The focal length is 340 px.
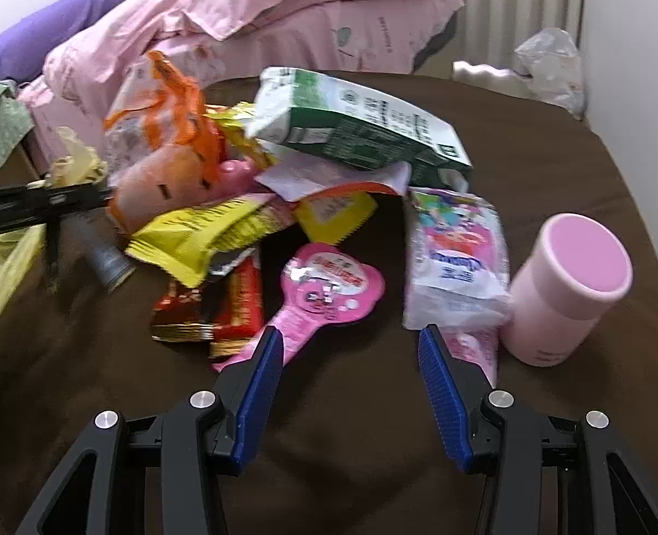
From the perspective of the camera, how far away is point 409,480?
12.6cm

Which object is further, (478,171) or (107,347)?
(478,171)

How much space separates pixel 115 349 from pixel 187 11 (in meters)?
0.516

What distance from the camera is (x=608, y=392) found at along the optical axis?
0.432 feet

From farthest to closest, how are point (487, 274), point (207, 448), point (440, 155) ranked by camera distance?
point (440, 155) → point (487, 274) → point (207, 448)

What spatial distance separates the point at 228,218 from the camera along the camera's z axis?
165 mm

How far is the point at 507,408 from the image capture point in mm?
69

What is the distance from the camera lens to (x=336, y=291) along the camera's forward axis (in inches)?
6.85

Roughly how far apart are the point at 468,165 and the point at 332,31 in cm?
39.5

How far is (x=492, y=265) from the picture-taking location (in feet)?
0.527

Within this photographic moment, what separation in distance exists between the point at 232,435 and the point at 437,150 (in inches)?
8.34

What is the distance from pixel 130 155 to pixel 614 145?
130.4cm

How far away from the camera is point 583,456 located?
5.2 cm

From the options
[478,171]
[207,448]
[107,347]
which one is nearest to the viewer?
[207,448]

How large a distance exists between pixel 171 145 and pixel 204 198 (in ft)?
0.142

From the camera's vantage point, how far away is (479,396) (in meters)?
0.079

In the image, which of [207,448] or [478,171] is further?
[478,171]

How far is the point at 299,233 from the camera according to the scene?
22.0 cm

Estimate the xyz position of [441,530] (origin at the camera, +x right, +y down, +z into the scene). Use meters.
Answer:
(0.046, 0.115, 0.109)

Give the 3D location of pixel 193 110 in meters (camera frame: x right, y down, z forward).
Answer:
(-0.084, -0.094, 0.180)

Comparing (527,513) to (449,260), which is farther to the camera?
(449,260)

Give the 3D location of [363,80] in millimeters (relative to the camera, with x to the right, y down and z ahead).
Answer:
(38, -218, 354)

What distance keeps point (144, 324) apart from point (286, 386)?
0.100 m
